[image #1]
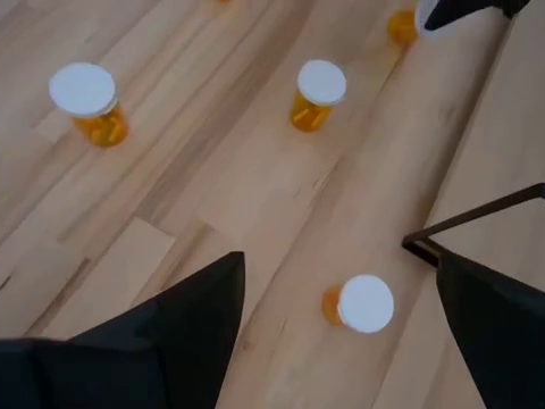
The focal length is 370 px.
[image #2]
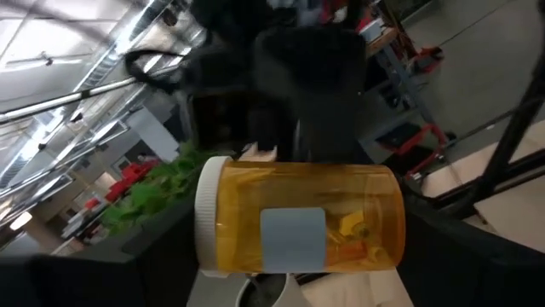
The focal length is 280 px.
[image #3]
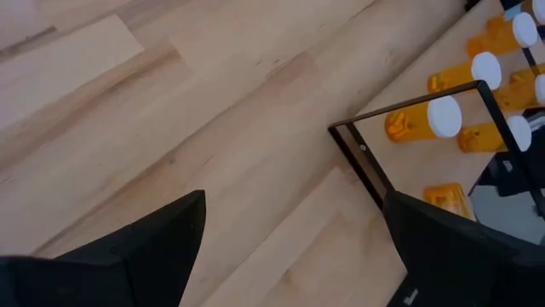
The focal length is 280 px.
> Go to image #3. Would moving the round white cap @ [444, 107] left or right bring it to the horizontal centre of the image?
left
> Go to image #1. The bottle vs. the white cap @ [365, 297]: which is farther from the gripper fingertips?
the bottle
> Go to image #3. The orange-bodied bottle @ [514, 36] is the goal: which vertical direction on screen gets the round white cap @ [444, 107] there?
up
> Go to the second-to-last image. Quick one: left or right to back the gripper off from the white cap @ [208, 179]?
right
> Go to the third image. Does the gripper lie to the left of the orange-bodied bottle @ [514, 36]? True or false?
true
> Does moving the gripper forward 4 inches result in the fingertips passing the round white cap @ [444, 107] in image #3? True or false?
false
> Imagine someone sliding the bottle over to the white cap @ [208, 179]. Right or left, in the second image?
left
